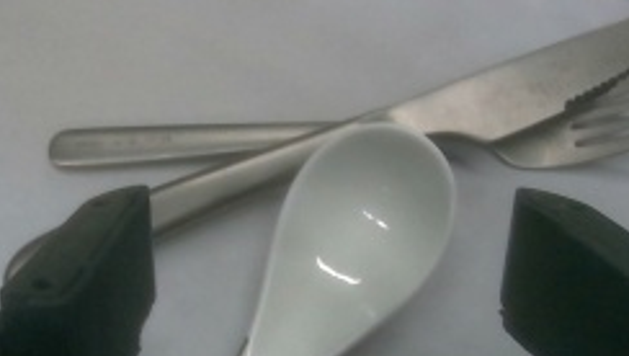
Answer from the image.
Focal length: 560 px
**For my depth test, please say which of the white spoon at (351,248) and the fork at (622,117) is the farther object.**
the fork

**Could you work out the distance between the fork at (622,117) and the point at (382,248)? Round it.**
4 in

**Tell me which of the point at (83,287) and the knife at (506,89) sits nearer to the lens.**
the point at (83,287)

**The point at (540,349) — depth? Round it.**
4 in

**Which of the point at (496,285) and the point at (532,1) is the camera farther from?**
the point at (532,1)

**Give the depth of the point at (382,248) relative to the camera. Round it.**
6 in

